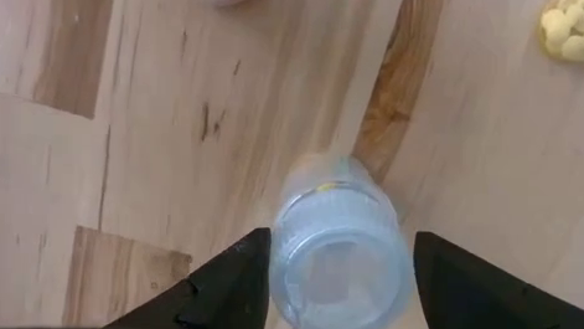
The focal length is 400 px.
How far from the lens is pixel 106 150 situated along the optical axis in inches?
5.64

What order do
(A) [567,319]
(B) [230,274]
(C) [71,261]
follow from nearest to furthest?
(A) [567,319] < (B) [230,274] < (C) [71,261]

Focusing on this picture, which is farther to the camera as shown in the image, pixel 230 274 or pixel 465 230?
pixel 465 230

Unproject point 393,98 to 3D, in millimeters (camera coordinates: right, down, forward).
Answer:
(35, -22, 137)

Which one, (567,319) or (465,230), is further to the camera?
(465,230)

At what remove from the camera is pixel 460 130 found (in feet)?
0.454

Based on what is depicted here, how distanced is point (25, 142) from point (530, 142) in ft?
0.581

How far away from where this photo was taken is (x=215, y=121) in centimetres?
14.0

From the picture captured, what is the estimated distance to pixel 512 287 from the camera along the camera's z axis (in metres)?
0.069

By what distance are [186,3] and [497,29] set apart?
0.335 ft

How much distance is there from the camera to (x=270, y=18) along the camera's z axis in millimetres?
133

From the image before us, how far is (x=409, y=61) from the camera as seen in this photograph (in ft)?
0.440

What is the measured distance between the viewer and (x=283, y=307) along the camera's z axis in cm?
9.1

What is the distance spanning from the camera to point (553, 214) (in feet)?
0.472

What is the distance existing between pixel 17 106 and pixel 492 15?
0.162 metres

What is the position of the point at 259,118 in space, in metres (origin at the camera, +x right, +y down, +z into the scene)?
(-0.011, -0.016, 0.140)

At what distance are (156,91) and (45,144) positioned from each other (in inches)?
1.74
